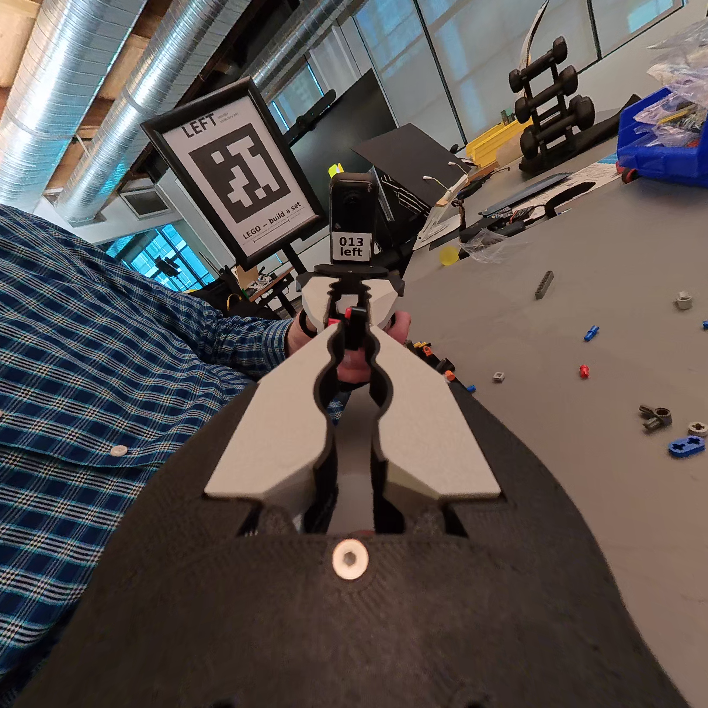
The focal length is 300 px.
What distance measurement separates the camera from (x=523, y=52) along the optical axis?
174.6cm

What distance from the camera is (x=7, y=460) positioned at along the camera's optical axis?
201 millimetres

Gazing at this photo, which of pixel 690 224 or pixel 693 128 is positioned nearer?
pixel 690 224

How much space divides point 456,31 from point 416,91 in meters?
0.685

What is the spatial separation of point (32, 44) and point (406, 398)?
3953 mm

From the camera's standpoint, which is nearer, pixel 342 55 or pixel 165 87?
pixel 165 87

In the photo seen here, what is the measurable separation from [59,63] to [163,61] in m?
0.809

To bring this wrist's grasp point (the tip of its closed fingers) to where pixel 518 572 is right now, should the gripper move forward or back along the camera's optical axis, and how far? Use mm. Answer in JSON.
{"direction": "back", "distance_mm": 104}

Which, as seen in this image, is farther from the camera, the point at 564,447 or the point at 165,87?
the point at 165,87

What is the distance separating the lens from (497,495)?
6.4 cm

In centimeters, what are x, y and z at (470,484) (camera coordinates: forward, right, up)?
(6.5, 2.6, -2.9)

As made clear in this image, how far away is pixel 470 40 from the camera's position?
3631 mm

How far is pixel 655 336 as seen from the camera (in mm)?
230

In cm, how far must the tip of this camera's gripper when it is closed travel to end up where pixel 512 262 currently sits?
43.6

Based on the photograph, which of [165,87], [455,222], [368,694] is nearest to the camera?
[368,694]

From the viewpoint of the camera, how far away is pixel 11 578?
7.26 inches

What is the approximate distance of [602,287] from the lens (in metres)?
0.312

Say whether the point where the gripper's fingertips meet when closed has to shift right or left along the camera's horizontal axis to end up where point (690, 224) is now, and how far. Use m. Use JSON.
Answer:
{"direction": "right", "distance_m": 0.360}

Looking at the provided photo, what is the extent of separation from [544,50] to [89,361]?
5486 mm

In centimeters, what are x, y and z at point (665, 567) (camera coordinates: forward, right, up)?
(13.3, 13.9, -9.5)

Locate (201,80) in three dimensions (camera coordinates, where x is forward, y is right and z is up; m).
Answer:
(3.664, -1.881, 3.369)

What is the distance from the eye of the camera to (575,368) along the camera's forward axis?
24.6 centimetres

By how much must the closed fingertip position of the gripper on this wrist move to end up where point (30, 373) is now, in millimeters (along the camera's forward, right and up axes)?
(78, -251, -30)

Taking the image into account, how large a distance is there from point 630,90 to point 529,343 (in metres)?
5.289

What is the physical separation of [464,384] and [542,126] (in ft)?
3.726

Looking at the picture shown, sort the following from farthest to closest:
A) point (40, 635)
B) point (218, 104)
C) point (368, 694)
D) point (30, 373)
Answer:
point (218, 104) > point (30, 373) > point (40, 635) > point (368, 694)

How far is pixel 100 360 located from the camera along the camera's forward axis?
27.5 cm
